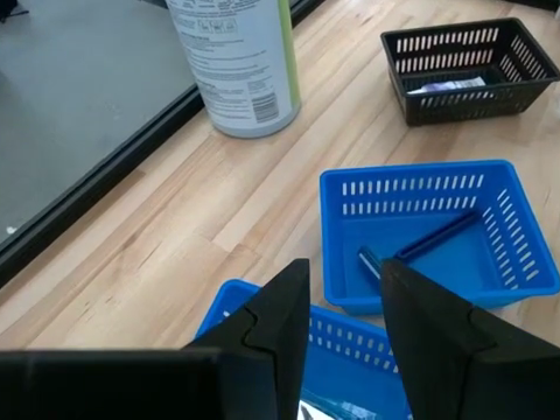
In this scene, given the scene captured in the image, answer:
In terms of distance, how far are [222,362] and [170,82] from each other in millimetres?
2209

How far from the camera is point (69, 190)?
391mm

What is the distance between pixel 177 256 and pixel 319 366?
6.29 inches

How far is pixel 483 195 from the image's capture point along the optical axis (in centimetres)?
30.9

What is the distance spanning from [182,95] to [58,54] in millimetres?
2355

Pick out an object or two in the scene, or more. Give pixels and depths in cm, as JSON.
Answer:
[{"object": "razor", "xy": [432, 238], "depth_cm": 31.2}]

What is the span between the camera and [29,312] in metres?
0.336

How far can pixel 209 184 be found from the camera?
1.283 ft

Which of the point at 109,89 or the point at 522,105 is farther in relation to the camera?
the point at 109,89

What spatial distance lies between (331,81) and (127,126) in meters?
1.666

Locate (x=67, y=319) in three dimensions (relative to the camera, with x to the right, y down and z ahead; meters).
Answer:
(-0.177, 0.091, 0.328)

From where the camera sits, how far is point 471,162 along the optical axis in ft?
0.953

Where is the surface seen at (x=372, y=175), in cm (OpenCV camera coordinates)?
(7.6, -2.8, 30.3)

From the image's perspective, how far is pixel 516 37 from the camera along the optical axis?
389mm

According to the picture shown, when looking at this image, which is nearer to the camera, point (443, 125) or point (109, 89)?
point (443, 125)

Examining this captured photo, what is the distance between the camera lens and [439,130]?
0.391m

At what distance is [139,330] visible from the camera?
1.027 ft

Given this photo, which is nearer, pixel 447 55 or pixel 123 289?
pixel 123 289
